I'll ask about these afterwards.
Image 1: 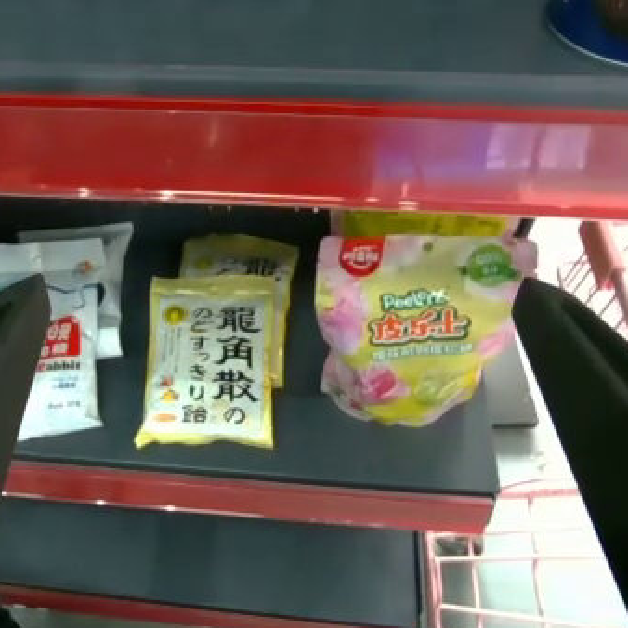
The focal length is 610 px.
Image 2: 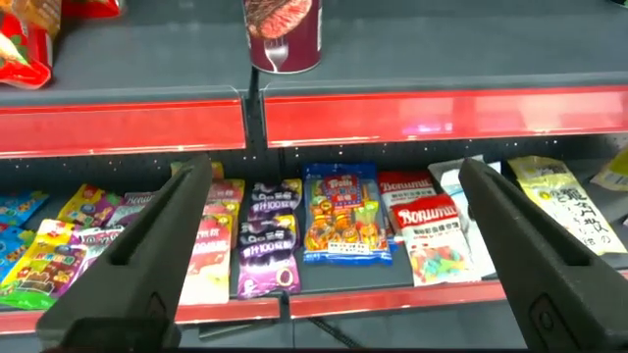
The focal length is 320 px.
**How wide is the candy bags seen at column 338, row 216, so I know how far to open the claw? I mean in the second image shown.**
15 cm

